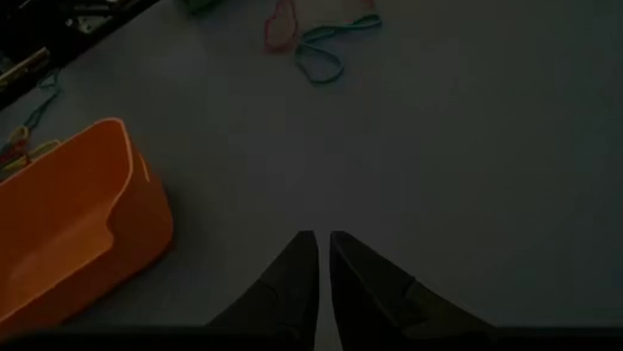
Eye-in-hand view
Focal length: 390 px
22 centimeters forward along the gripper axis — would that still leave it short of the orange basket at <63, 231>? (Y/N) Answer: N
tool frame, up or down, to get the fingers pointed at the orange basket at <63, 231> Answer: down
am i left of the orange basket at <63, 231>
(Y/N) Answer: N
